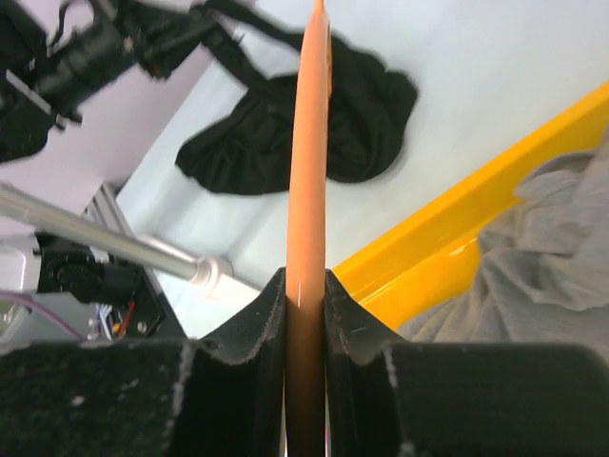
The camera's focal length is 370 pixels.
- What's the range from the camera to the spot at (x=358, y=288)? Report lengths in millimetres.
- Somewhere near 350 mm.
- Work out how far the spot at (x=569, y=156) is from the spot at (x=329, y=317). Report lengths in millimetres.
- Roughly 277 mm in a straight line.
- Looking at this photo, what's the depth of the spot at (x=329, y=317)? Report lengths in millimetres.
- I'd say 94 mm.
